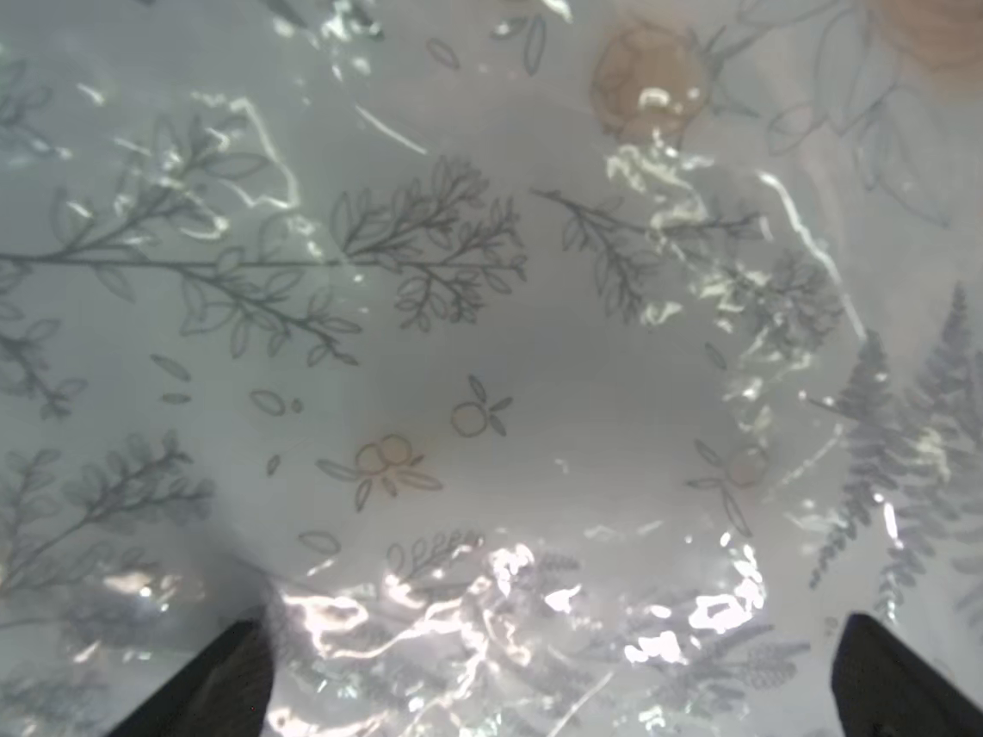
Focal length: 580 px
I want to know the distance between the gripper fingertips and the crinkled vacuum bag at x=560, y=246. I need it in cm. 6.1
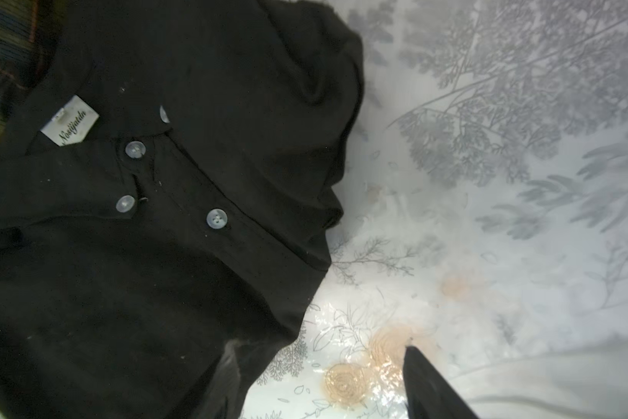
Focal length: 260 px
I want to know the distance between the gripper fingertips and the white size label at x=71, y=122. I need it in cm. 20.0
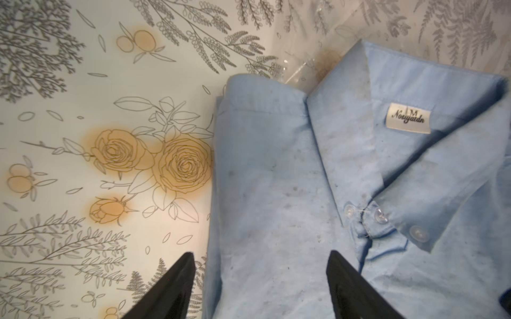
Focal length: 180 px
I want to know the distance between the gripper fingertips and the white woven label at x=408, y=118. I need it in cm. 19.1
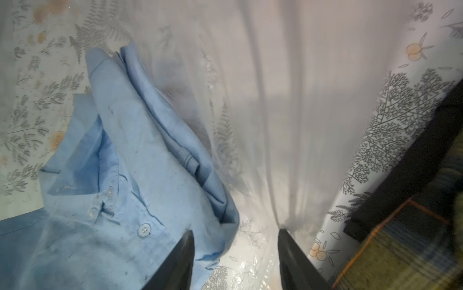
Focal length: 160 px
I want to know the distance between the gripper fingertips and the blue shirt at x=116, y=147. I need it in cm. 13.2
